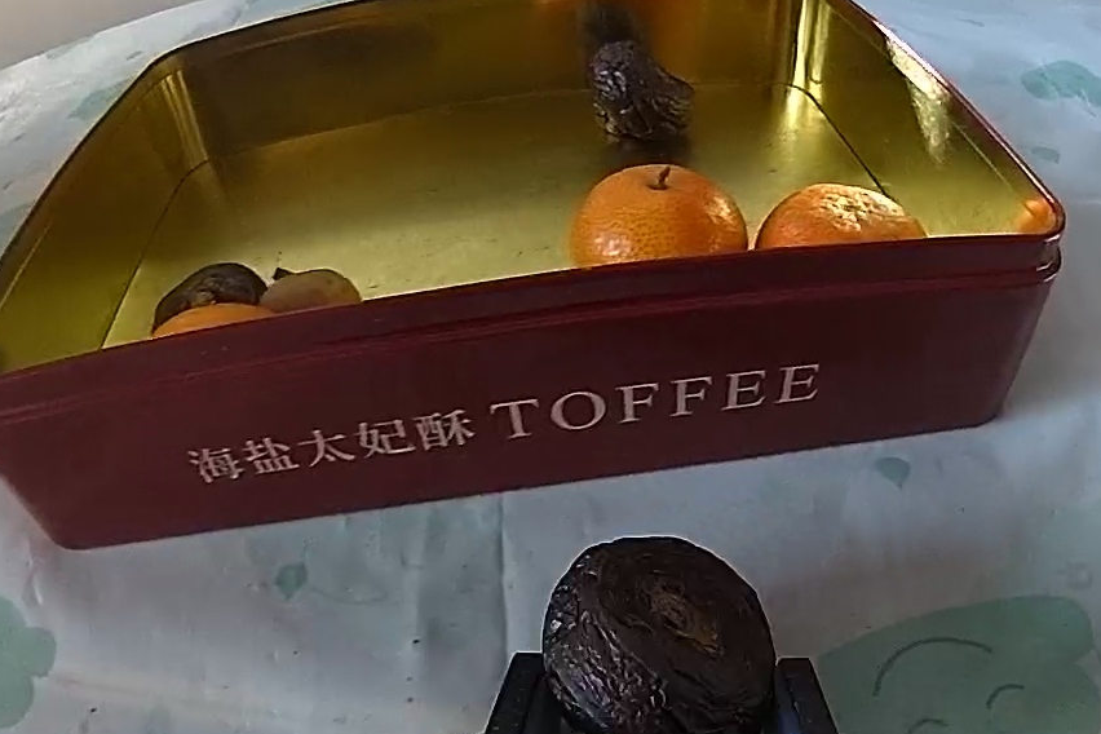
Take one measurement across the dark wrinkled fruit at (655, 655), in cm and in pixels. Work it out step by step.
Physical size ≈ 3.3 cm
Opposite edges: (543, 655), (773, 655)
Apparent size = 773 − 543 = 230 px
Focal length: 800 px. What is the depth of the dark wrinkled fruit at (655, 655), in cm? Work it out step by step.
Distance = focal length × physical size ÷ apparent size = 800 × 3.3 ÷ 230 = 11.5 cm
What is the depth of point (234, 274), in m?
0.173
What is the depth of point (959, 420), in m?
0.166
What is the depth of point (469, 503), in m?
0.156
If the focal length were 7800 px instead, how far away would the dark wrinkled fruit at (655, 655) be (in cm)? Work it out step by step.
Distance = focal length × physical size ÷ apparent size = 7800 × 3.3 ÷ 230 = 111.9 cm
